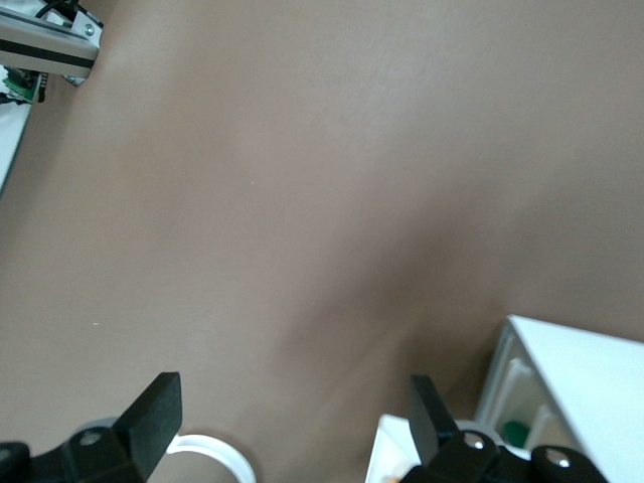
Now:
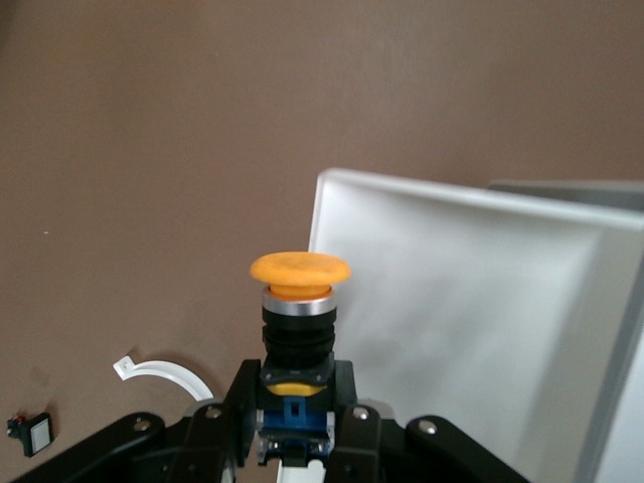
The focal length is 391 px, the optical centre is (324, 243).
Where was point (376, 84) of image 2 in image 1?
[408, 220]
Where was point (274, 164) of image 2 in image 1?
[308, 283]
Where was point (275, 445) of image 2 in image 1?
moved
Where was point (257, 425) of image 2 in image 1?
on the gripper
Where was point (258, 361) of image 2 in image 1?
on the gripper
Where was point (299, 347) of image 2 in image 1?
moved
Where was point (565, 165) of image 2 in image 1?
[584, 302]
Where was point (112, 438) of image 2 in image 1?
on the gripper
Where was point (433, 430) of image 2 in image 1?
on the gripper
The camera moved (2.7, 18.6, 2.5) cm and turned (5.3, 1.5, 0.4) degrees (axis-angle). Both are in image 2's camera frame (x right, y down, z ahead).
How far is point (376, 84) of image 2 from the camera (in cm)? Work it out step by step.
Match in image 1: (408, 220)
Lens distortion: small
Without the rotation = (408, 220) rotated by (-5.3, -1.5, -0.4) degrees = (397, 256)
Disparity in y = 256 - 84 = 172 px
Pixels from centre = 256 - 243 = 13 px
Depth = (focal length * move down - pixels from centre * move ahead) / disparity = (391 * 18.6 - 13 * 2.5) / 172 = (7272.6 - 32.5) / 172 = 7240.1 / 172 = 42.1 cm
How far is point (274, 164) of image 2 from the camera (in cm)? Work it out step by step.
Match in image 1: (308, 283)
Lens distortion: small
Without the rotation = (308, 283) rotated by (-5.3, -1.5, -0.4) degrees = (298, 320)
Disparity in y = 320 - 164 = 156 px
Pixels from centre = 320 - 243 = 77 px
Depth = (focal length * move down - pixels from centre * move ahead) / disparity = (391 * 18.6 - 77 * 2.5) / 156 = (7272.6 - 192.5) / 156 = 7080.1 / 156 = 45.4 cm
